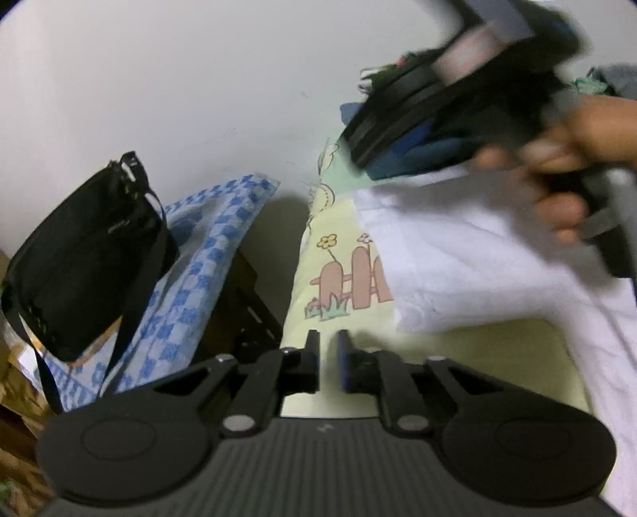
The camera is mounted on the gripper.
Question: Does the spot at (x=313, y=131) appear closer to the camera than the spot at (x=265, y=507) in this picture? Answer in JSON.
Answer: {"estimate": false}

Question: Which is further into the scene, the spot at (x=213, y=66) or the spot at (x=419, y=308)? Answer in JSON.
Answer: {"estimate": "spot at (x=213, y=66)"}

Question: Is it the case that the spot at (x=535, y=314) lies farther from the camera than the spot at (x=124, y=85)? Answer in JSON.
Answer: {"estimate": false}

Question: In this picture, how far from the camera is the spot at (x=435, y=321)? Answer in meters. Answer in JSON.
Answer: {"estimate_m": 0.17}

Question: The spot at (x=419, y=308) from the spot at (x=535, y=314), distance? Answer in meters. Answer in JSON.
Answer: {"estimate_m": 0.08}

